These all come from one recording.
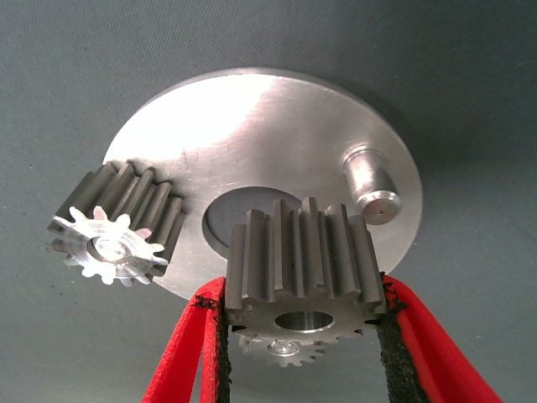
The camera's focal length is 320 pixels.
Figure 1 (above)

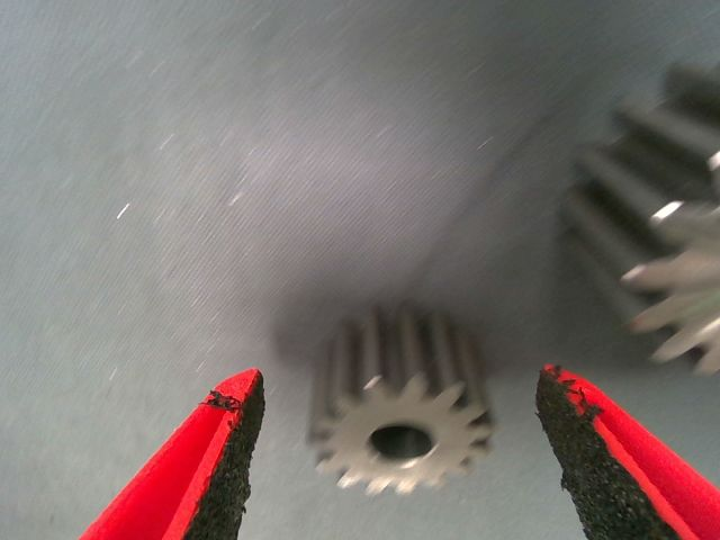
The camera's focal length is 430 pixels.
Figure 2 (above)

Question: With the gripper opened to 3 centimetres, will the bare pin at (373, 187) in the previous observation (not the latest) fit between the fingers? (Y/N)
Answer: Y.

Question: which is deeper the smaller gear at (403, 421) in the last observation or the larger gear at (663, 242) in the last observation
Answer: That's the smaller gear.

